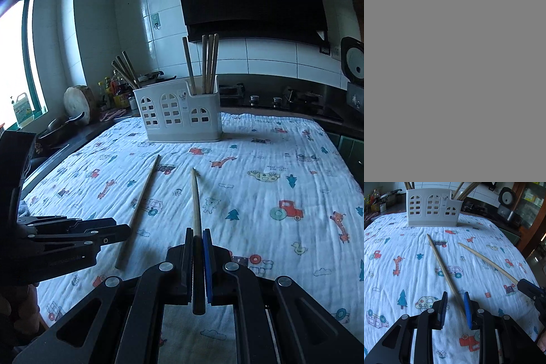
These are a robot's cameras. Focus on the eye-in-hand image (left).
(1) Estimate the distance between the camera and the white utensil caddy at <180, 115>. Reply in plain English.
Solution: Approximately 14.0 inches.
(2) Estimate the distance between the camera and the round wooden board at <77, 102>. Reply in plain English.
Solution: Approximately 34.0 inches.
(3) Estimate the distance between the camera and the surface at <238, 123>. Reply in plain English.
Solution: Approximately 17.5 inches.
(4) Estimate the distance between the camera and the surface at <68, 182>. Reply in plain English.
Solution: Approximately 14.3 inches.
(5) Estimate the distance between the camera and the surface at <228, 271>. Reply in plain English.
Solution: Approximately 2.8 inches.
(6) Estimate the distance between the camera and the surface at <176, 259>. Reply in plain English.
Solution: Approximately 3.4 inches.
